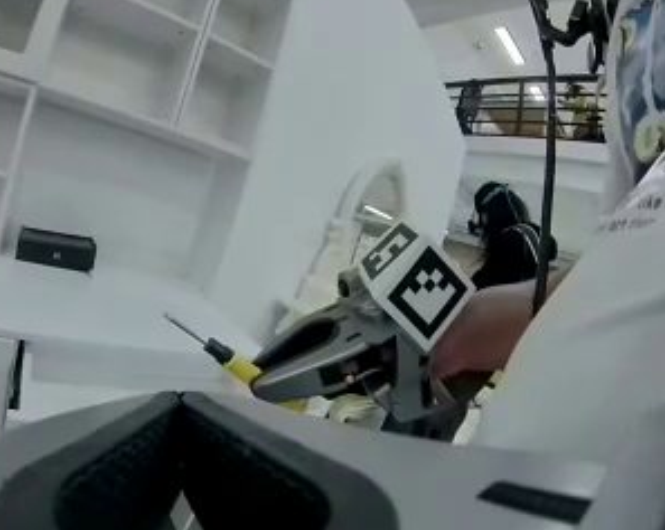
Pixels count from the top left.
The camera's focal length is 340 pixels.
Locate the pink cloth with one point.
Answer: I don't see any pink cloth in this image.
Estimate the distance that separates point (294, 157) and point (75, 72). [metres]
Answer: 0.911 m
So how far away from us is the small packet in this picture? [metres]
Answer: The camera can't see the small packet from here.
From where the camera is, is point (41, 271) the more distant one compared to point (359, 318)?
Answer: yes
